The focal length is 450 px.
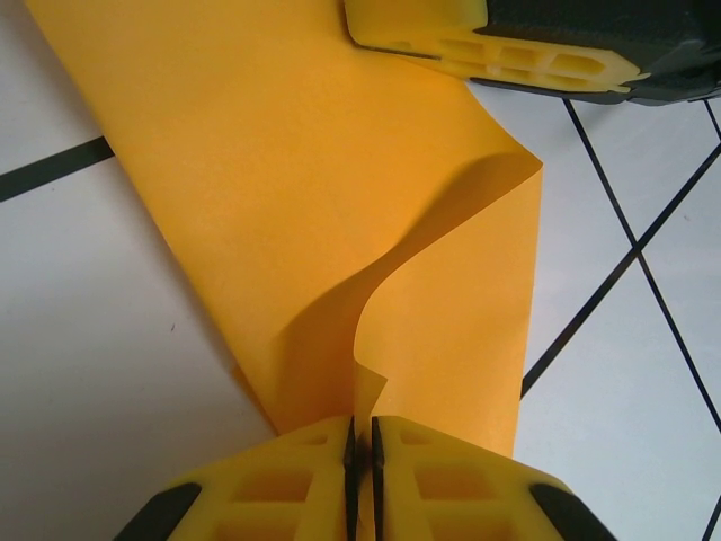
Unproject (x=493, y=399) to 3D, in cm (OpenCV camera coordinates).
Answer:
(3.4, 3.2, 11.2)

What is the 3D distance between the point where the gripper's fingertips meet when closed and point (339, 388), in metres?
0.011

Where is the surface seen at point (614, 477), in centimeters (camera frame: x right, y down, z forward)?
(8.1, 6.4, 13.9)

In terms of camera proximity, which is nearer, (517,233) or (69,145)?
(69,145)

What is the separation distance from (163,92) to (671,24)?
3.49 inches

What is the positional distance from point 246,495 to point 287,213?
53mm

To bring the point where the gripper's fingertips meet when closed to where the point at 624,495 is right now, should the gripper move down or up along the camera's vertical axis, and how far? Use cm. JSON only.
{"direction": "down", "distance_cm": 3.6}

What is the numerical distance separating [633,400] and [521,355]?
62 mm

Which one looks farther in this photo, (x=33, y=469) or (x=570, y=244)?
(x=570, y=244)

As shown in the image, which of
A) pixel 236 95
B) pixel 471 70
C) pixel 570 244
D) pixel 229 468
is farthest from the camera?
pixel 570 244

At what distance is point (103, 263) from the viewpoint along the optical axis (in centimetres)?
7.8

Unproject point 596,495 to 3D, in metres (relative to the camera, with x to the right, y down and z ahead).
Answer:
(0.072, 0.067, 0.134)

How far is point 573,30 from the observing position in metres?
0.075

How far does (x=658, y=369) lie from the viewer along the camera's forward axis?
15.8cm

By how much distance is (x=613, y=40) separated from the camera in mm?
74

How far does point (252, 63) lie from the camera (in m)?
0.095

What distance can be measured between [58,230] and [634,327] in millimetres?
169

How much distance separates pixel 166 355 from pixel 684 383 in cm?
18.1

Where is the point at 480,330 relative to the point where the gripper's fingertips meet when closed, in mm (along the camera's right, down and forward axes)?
(29, -20, 18)

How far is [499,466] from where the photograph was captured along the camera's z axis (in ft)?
0.226

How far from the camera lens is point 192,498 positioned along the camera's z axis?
0.060 metres

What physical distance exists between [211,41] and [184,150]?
25 mm

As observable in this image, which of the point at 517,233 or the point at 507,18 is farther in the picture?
the point at 517,233

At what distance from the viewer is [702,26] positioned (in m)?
0.071

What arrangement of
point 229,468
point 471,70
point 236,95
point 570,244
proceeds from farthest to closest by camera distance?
point 570,244
point 471,70
point 236,95
point 229,468

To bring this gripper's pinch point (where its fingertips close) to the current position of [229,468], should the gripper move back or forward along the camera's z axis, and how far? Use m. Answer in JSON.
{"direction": "back", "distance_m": 0.025}

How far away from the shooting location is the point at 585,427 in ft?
0.443
